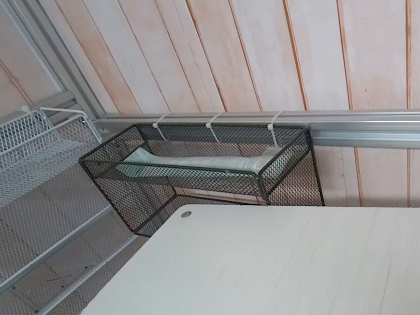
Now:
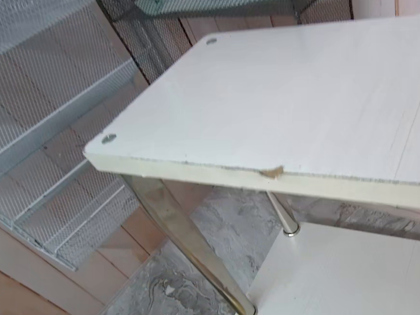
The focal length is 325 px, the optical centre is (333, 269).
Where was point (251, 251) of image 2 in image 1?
out of view
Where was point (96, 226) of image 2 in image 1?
out of view
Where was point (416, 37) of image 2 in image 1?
[373, 237]
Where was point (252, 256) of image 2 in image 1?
out of view
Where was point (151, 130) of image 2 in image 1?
out of view
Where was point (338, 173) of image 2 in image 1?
out of view
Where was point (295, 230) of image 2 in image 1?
out of view
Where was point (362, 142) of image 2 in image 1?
out of view
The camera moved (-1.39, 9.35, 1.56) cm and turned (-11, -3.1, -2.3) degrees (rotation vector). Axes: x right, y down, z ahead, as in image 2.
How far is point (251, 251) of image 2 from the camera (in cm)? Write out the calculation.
Match in image 1: out of view, so can't triangulate
Depth by eye ≈ 65.0 cm
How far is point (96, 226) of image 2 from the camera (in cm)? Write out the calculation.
Match in image 1: out of view, so can't triangulate
Depth by eye ≈ 53.7 cm
